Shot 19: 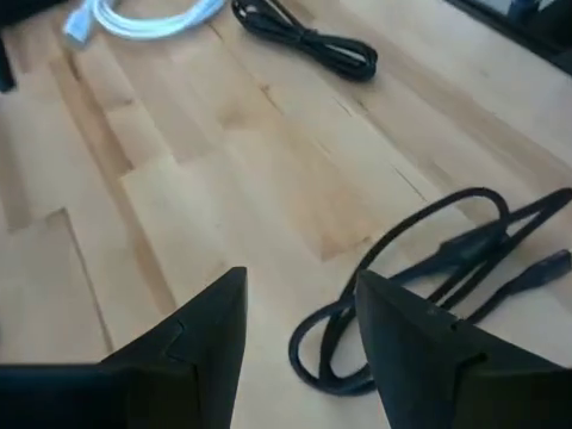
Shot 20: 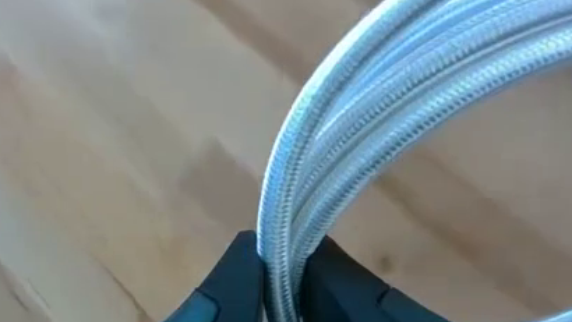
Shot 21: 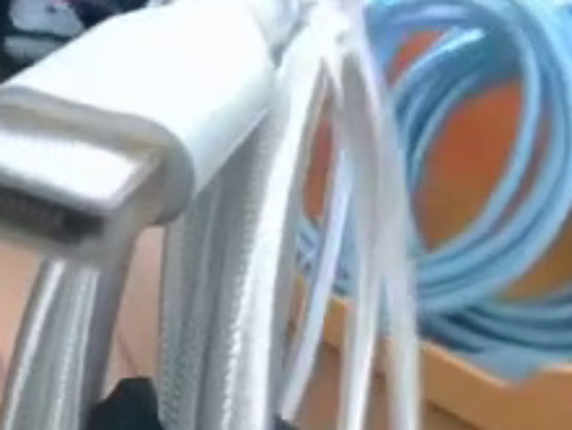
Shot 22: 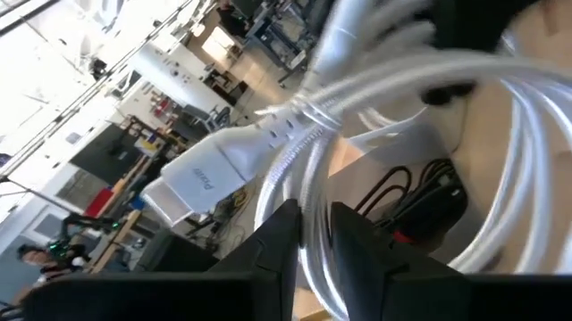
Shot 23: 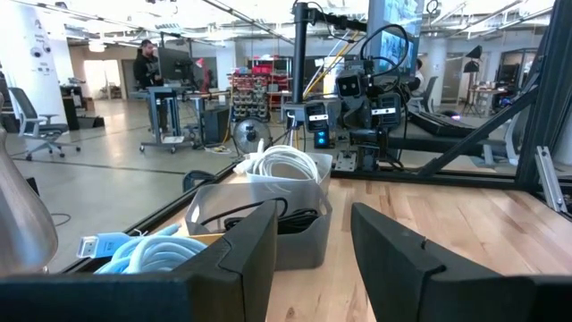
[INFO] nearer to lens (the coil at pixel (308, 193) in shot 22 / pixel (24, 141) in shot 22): the coil at pixel (308, 193) in shot 22
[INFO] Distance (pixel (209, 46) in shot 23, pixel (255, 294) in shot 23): 442.2 cm
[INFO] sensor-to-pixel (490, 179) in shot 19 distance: 25.1 cm
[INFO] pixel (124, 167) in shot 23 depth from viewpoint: 295.7 cm
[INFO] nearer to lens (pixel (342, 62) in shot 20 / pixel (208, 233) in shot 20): pixel (342, 62) in shot 20
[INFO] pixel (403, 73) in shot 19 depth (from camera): 30.6 cm
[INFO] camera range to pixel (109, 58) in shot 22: 398.8 cm
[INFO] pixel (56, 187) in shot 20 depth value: 22.7 cm
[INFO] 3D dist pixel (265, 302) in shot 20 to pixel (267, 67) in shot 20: 13.3 cm
